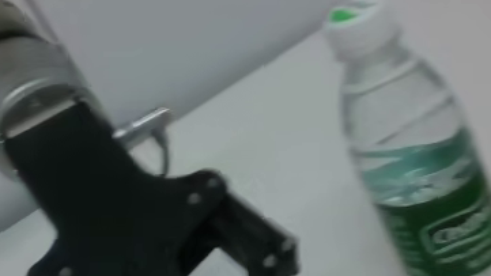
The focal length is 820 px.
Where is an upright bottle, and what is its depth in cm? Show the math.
Pixel: (419, 177)
Edges: (361, 179), (470, 133)
Apparent size = sqrt((470 - 361)^2 + (179 - 133)^2) = 118 px
Real size ≈ 5.6 cm
Depth = focal length * real size / apparent size = 820 * 5.6 / 118 = 38.9 cm
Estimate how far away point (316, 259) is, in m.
0.547
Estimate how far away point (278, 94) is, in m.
0.785
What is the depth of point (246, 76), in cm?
87.2
